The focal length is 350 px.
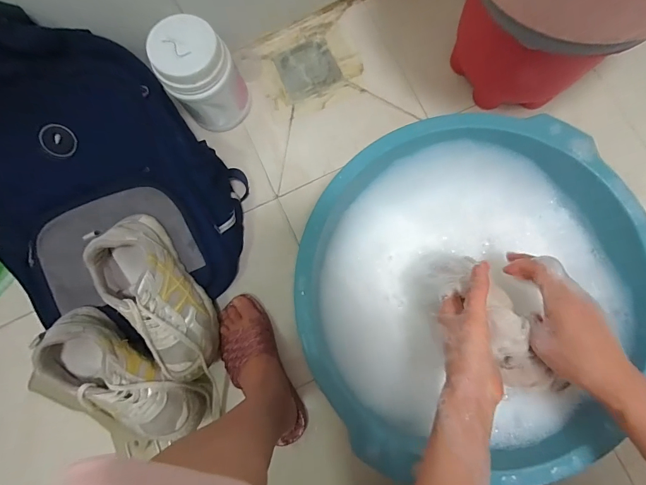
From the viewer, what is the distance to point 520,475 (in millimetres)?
356

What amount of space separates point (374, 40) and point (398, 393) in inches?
23.19

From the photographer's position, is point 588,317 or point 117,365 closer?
point 588,317

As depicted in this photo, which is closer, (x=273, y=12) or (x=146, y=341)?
(x=146, y=341)

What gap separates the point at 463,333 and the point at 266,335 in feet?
1.05

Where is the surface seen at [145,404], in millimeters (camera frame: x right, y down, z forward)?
(-250, 228, 510)

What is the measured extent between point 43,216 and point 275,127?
380 mm

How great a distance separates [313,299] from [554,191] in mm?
334

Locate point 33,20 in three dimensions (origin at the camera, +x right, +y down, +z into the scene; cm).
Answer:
(-37.3, -28.6, 45.9)

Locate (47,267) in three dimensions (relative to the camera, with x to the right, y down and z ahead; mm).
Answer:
(-418, 38, 548)

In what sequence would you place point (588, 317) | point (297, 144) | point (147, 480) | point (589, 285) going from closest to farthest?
point (147, 480)
point (588, 317)
point (589, 285)
point (297, 144)

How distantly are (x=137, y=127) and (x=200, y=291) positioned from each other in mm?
263

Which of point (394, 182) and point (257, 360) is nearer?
point (394, 182)

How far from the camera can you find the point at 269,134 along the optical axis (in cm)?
63.0

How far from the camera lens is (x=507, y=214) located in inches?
18.02

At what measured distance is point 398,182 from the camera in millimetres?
451

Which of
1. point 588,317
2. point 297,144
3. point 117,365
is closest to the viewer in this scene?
point 588,317

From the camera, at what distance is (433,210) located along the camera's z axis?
1.516ft

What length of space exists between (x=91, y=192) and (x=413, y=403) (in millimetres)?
539

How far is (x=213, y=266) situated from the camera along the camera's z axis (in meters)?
0.56

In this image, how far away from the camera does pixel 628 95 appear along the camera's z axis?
58.1 centimetres

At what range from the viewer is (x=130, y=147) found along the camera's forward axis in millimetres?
533

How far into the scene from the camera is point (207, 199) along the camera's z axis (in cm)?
53.7
